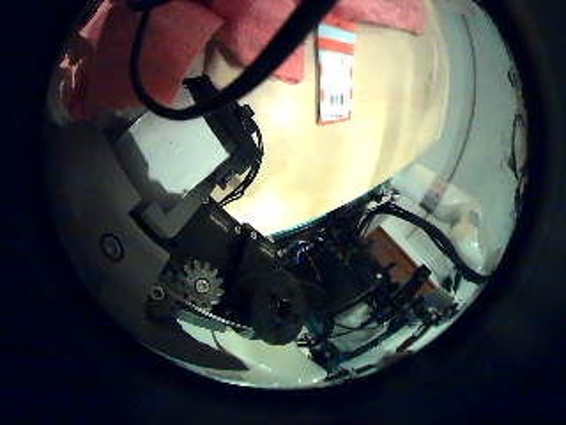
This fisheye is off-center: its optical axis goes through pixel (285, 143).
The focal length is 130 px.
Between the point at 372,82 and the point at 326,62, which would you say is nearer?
the point at 326,62

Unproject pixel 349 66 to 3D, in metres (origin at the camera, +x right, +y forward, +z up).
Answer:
(0.056, 0.100, 0.068)

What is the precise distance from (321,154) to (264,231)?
118mm

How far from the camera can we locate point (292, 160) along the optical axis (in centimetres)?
11.9

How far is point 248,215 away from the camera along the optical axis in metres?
0.129

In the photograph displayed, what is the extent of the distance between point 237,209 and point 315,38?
16.6 cm

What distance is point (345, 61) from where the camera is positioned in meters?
0.097

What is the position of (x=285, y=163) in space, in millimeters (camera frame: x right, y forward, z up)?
(0, 118, -18)

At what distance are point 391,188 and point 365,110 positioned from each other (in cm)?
33.8

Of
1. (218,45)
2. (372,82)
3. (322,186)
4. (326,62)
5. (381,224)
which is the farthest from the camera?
(381,224)

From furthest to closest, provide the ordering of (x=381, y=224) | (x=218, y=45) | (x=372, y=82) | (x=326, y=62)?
1. (x=381, y=224)
2. (x=372, y=82)
3. (x=326, y=62)
4. (x=218, y=45)

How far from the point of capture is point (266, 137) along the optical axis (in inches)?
4.01

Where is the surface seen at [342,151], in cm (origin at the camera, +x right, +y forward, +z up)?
(6.1, 13.7, -0.9)

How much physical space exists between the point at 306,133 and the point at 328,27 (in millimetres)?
89

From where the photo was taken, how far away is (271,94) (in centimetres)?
9.1

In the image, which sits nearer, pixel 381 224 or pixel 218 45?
pixel 218 45

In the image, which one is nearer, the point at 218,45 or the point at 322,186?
the point at 218,45

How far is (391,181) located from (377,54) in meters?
0.344

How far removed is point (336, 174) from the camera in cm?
15.0

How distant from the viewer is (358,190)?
0.187 meters

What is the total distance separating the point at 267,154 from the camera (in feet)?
0.355

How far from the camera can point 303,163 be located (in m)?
0.125

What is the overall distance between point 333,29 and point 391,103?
0.123 metres
